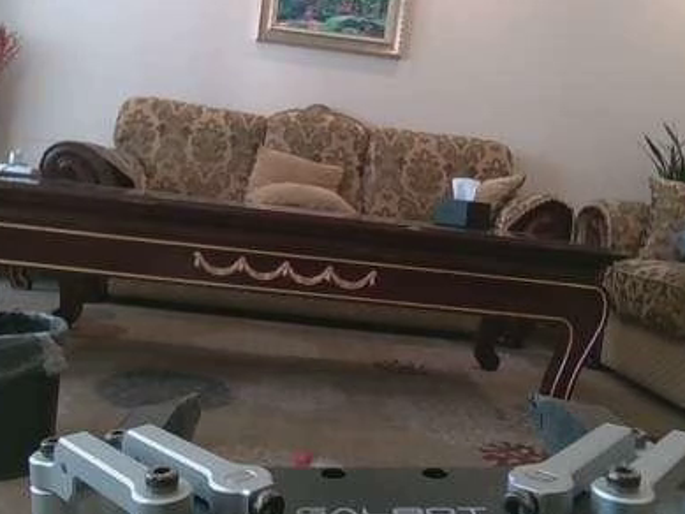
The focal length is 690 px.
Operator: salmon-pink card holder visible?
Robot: no
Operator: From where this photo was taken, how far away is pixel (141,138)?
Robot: 3.46 m
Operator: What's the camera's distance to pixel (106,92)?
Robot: 3.74 m
